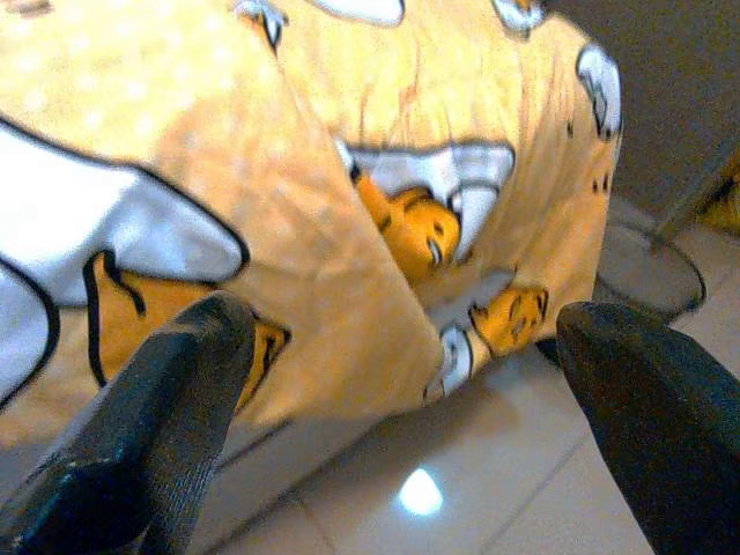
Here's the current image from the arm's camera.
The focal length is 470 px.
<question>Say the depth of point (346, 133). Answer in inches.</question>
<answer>14.8</answer>
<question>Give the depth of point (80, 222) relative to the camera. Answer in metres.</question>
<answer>0.255</answer>
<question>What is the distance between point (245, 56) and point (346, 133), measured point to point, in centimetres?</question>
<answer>10.0</answer>
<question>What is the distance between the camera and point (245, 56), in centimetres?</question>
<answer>30.2</answer>
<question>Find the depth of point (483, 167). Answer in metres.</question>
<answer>0.444</answer>
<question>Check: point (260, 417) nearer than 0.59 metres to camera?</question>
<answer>yes</answer>
